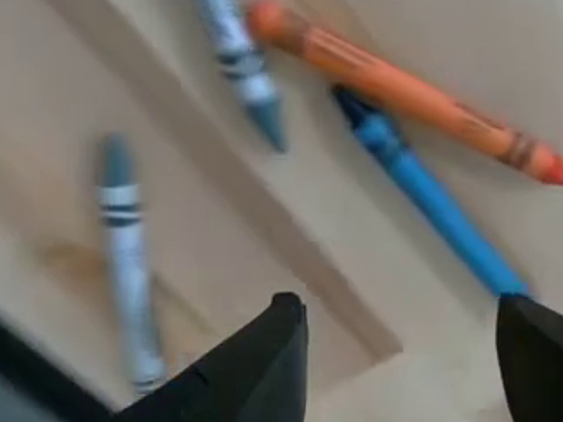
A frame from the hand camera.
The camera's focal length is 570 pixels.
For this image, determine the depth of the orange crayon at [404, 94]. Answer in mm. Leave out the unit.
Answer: 130
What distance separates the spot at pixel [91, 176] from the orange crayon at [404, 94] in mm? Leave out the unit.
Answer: 85
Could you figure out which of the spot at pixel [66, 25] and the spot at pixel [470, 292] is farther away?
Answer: spot at pixel [470, 292]
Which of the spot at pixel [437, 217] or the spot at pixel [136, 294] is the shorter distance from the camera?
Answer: spot at pixel [437, 217]
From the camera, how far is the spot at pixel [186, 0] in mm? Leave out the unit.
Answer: 132
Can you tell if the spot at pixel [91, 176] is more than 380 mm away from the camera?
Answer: no
